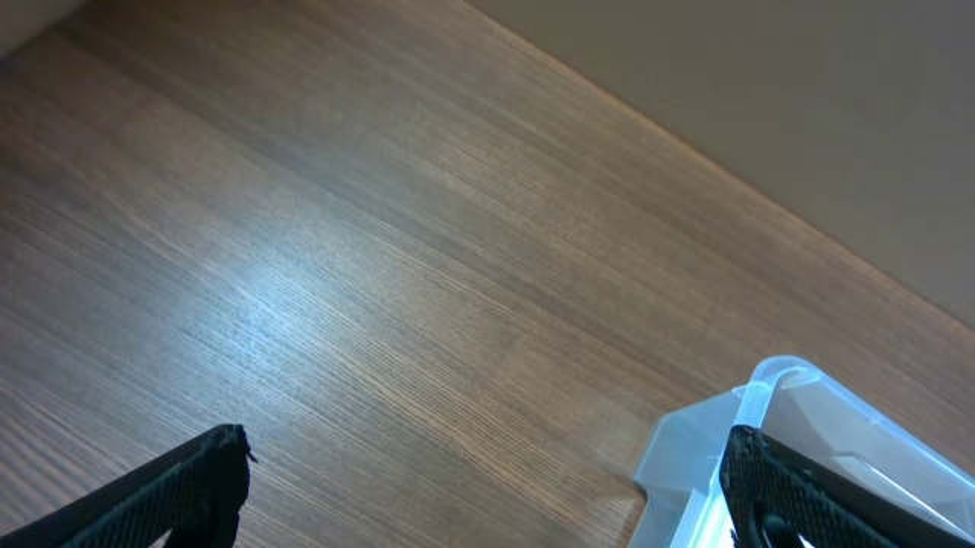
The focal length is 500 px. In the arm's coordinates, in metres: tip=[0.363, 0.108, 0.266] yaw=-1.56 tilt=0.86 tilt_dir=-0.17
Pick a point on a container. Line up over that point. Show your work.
Container: pixel (789, 402)
Spot straight below the gripper: (407, 466)
Gap right in the picture ≈ 0.228 m
Gap up in the picture ≈ 0.038 m
Picture right, in the arm's axes = (cos(yaw), sin(yaw)) = (cos(-1.56), sin(-1.56)) = (0.011, -1.000)
Picture up, in the arm's axes = (-sin(yaw), cos(yaw)) = (1.000, 0.011)
Move = gap right · picture right + gap up · picture up = 0.228 · (0.011, -1.000) + 0.038 · (1.000, 0.011) = (0.041, -0.228) m
Goal = tip + move = (0.363, 0.108) + (0.041, -0.228) = (0.404, -0.120) m
Distance to move = √(0.041² + (-0.228)²) = 0.232 m
Lined up to begin with (within 0.02 m)? 0.232 ≥ 0.02, so no
